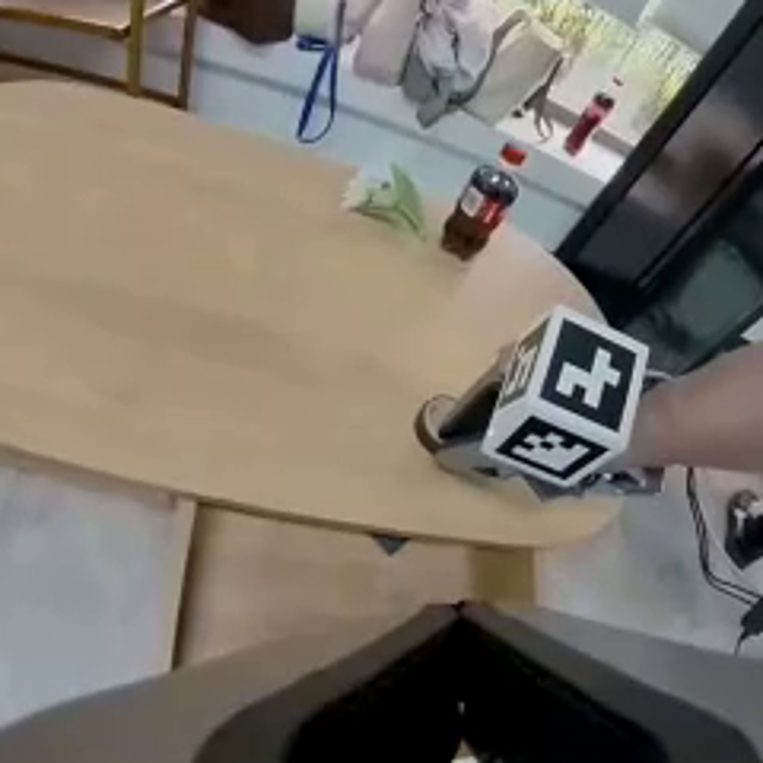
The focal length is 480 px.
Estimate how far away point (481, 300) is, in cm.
60.3
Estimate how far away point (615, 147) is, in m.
1.436
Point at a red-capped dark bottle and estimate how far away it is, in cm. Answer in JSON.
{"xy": [484, 201], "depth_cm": 56.4}
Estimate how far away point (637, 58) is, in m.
1.209
